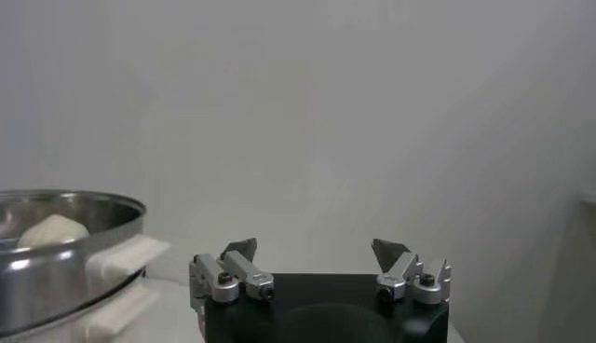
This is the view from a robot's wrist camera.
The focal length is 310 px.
* **less depth (point (542, 210) vs point (101, 137)):** Point (542, 210)
* **distance from point (101, 137) to point (171, 62):** 23 centimetres
* **distance from point (450, 218) to point (60, 74):** 88 centimetres
* **3D distance between point (542, 210) and point (568, 292):** 17 centimetres
* **distance from camera to point (171, 62):** 65 centimetres
